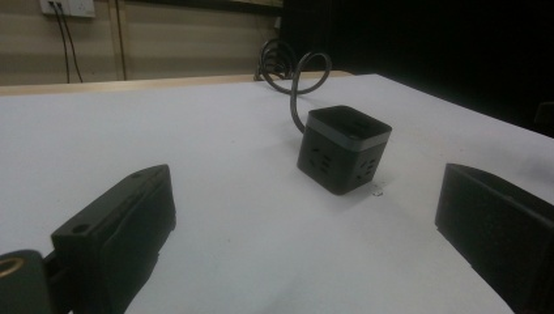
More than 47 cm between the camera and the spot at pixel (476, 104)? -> Yes
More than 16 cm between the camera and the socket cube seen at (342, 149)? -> Yes
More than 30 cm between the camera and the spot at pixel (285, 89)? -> Yes
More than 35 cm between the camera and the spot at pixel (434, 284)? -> No
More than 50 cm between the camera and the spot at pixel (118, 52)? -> Yes
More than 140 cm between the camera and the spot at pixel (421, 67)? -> No
